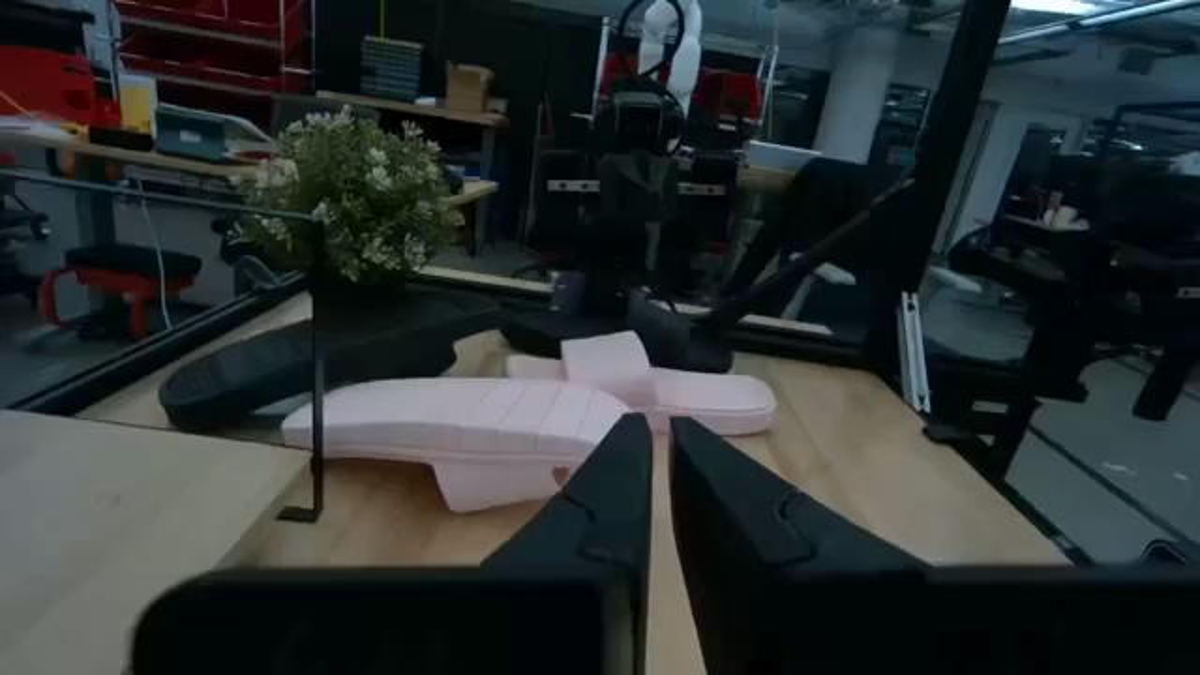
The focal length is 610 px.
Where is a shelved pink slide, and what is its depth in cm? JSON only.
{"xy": [726, 402], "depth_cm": 55.0}
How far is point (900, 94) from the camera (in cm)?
495.9
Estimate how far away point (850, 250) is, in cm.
73.7
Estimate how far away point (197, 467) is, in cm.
32.3
